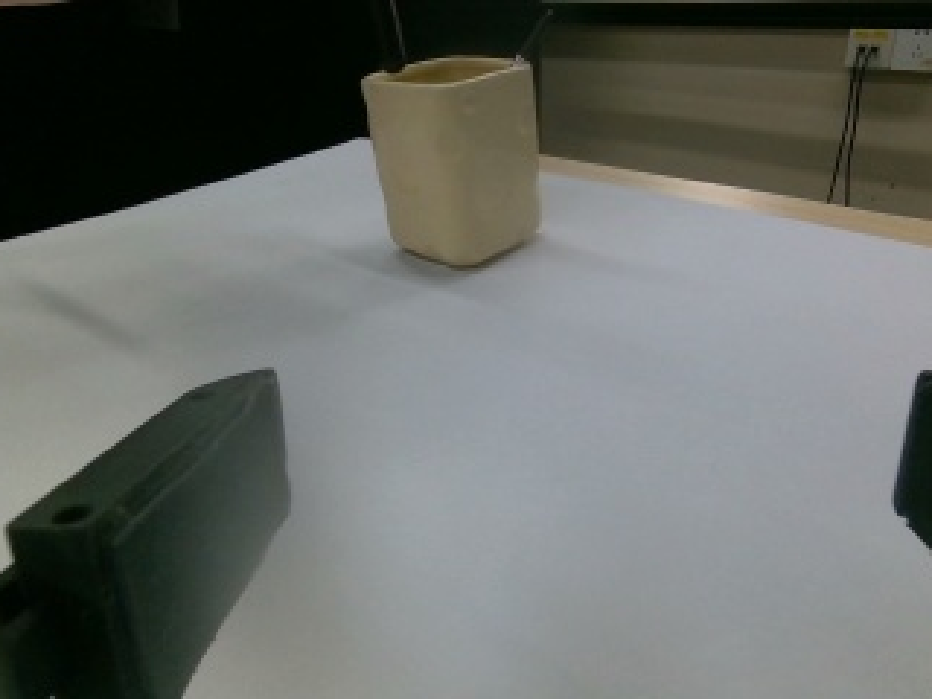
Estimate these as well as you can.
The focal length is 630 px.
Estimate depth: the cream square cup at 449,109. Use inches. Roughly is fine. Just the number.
13
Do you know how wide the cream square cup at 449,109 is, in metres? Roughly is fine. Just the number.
0.10
